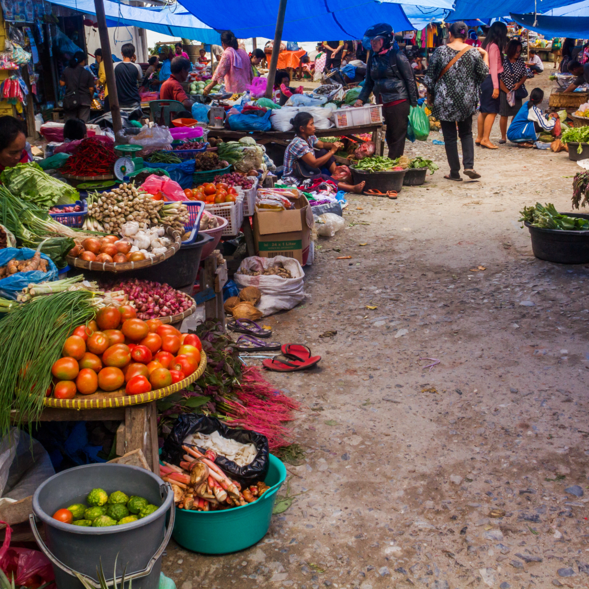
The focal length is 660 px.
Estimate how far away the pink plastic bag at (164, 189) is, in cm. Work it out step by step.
Endpoints: (139, 188), (186, 195)
Actual span ~ 35.6 cm
Span in the image = sqrt((186 - 139)**2 + (195 - 188)**2) = 48 px
Distance = focal length * actual span / span in the image = 660 * 35.6 / 48 = 489.5 cm
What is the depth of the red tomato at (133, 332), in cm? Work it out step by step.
Endpoints: (121, 329), (149, 329)
Actual span ~ 12.5 cm
Span in the image = 149 - 121 = 28 px
Distance = focal length * actual span / span in the image = 660 * 12.5 / 28 = 294.6 cm
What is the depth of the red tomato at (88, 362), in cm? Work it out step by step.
Endpoints: (77, 361), (102, 361)
Actual span ~ 10.3 cm
Span in the image = 102 - 77 = 25 px
Distance = focal length * actual span / span in the image = 660 * 10.3 / 25 = 271.9 cm
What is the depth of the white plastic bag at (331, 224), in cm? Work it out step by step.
Endpoints: (315, 224), (344, 224)
Actual span ~ 35.4 cm
Span in the image = 344 - 315 = 29 px
Distance = focal length * actual span / span in the image = 660 * 35.4 / 29 = 805.7 cm
